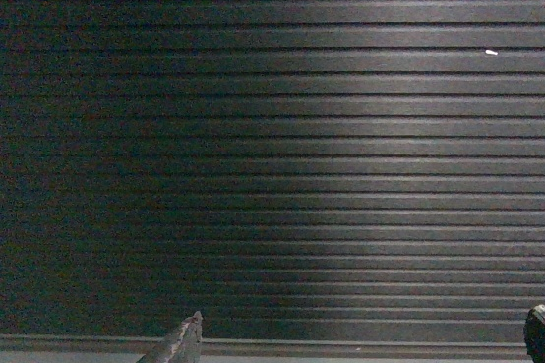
**Question:** Determine the left-right offset of the slats at pixel 315,160 from the fingertips. (in mm) No need to be exact.
**Answer:** Should be 25 mm left.

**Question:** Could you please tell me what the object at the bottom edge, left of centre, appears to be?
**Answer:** A grey gripper fingertip

**Question:** How far off is the slats at pixel 315,160 from whoever took this picture in mm? No need to be exact.
**Answer:** Depth: 453 mm.

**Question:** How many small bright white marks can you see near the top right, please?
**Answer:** There is one small bright white mark.

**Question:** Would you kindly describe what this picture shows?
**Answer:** It shows a dark surface with horizontal ridges, brighter towards the right, with parts of what look like a gripper's fingers at the bottom edge and the lower right.

